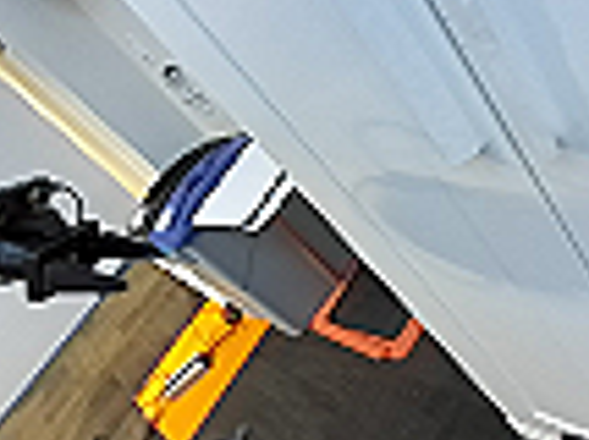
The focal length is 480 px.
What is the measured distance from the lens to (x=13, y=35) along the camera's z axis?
177.4cm

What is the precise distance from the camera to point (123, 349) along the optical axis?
2.506m

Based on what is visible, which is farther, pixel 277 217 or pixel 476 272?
pixel 277 217

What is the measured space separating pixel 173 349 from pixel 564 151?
6.792ft

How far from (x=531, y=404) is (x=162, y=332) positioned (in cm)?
188.5

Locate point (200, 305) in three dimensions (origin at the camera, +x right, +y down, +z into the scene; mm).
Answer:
(-439, 404, 2299)

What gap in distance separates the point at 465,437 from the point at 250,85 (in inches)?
39.82

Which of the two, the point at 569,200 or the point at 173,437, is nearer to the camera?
the point at 569,200

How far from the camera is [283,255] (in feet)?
5.364

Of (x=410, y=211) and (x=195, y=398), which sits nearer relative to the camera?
(x=410, y=211)

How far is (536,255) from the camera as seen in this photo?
481mm

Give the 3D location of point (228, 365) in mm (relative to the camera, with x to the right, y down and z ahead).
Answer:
(-254, 567, 1880)

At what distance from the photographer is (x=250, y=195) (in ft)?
4.324

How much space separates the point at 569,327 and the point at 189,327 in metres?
1.885

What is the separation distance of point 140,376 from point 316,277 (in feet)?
3.491

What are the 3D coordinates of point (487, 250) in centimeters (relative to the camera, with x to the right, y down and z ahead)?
(21.6, 3.4, 52.6)

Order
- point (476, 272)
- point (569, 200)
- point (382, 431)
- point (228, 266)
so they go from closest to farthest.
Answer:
1. point (569, 200)
2. point (476, 272)
3. point (382, 431)
4. point (228, 266)

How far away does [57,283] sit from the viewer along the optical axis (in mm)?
479

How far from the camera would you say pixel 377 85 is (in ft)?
1.388

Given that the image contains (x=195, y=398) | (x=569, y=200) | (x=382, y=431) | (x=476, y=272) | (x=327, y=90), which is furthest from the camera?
(x=195, y=398)

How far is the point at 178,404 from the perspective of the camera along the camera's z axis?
1919mm

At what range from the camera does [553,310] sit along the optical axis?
539 millimetres

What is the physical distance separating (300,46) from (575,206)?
282 mm
